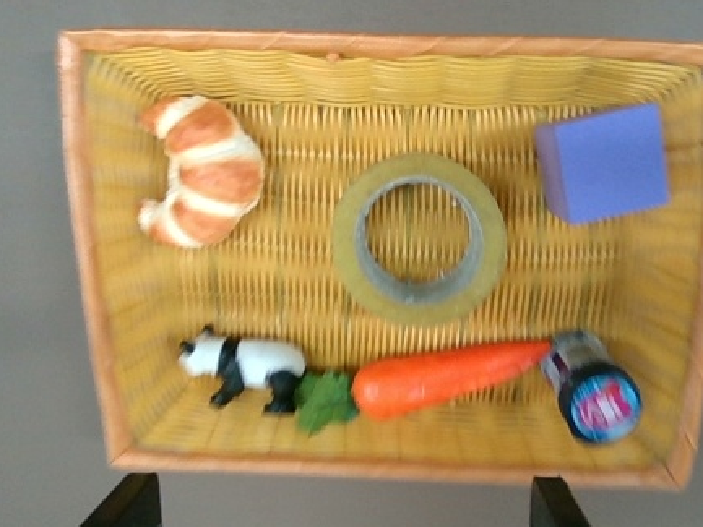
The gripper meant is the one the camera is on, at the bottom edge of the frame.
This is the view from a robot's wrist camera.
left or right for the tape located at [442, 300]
right
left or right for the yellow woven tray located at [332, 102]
left
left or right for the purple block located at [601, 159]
right
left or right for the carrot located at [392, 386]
right
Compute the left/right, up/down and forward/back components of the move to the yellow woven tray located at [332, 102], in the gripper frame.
left: 1.0 inches, then up: 6.1 inches, then forward: 10.9 inches
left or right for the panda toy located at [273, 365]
left
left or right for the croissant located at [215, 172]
left
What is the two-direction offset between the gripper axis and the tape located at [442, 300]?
right: 1.9 inches, then up: 1.0 inches
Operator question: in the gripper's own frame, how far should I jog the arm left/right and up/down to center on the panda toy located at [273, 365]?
left: 2.7 inches, then down: 1.0 inches
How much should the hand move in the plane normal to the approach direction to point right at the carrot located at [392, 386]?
right: 0.6 inches, then down: 1.6 inches
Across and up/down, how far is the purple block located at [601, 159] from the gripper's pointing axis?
right: 5.4 inches, then up: 4.4 inches
